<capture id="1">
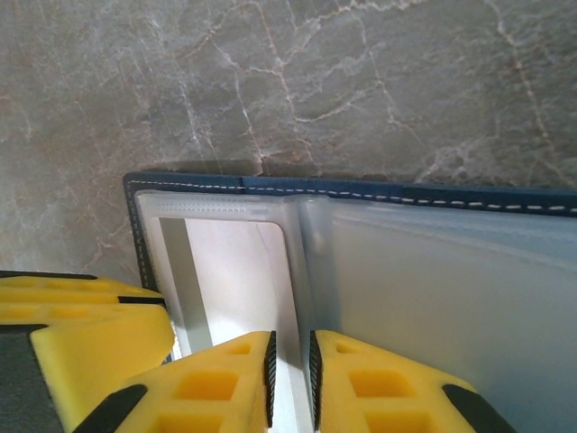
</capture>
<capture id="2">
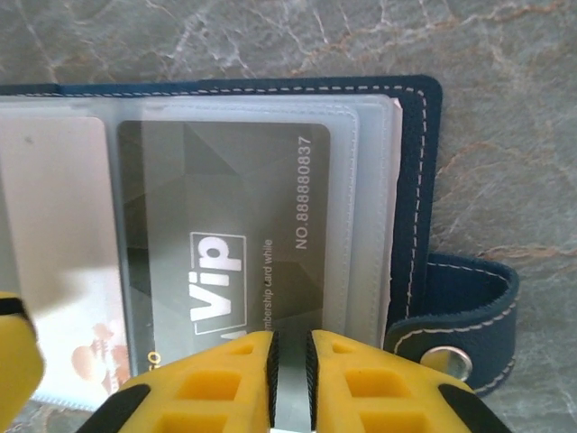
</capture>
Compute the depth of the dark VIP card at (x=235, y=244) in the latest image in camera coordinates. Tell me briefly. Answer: Depth: 90 millimetres.
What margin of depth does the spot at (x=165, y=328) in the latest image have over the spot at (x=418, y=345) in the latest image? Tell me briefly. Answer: Around 29 millimetres, I think.
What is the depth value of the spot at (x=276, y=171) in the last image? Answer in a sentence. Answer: The spot at (x=276, y=171) in the last image sits about 84 millimetres away.
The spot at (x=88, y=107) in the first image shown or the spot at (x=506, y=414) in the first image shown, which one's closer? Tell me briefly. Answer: It's the spot at (x=506, y=414) in the first image shown.
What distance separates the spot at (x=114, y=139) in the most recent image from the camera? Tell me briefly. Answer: Maybe 95 millimetres.
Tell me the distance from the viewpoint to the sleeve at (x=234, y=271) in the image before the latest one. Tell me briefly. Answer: Estimated at 105 millimetres.
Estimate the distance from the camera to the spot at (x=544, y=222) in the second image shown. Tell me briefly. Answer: Roughly 81 millimetres from the viewpoint.
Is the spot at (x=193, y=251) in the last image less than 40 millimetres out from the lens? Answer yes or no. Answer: No
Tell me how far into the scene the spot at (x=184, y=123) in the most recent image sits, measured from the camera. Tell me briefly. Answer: Looks like 88 millimetres.
